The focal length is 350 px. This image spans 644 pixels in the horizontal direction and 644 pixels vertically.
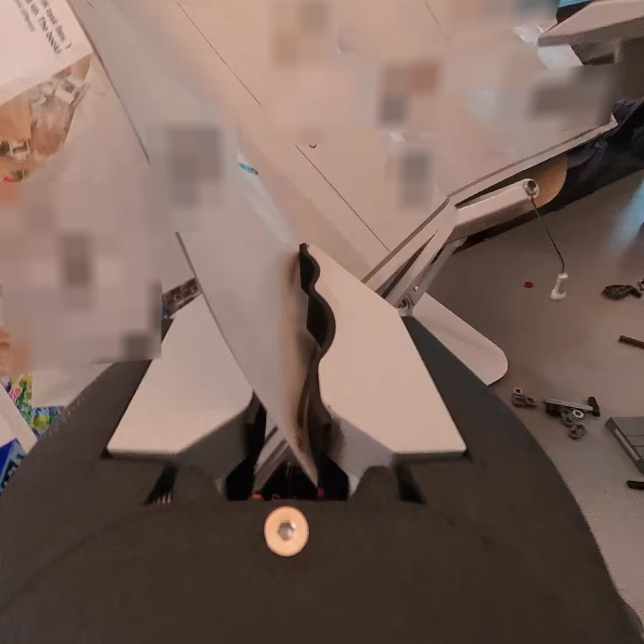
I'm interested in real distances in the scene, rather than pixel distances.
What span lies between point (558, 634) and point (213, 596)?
0.04 metres

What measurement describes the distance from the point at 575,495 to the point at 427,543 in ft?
0.98

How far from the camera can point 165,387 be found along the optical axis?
7.4 cm

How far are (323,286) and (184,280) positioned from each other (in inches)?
4.03

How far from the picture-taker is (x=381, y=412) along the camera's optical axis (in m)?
0.07

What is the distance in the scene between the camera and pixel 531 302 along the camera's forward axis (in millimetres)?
426

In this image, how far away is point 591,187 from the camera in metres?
0.58

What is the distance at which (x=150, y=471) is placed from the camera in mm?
61

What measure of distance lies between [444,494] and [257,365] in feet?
0.14

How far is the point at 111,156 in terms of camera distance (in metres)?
0.18

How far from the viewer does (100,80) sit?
0.18 metres

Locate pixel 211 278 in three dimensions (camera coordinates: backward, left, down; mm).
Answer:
(-73, 24, -10)

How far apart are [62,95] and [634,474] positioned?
17.93 inches

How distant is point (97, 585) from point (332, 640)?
29mm

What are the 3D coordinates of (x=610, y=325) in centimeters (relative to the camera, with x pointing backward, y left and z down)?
(-39.5, -28.9, -0.1)

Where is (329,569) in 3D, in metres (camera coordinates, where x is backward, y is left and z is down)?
(-0.050, 0.000, 0.031)

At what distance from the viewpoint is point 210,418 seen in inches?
2.72

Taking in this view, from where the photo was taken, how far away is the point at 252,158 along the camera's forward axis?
0.18m
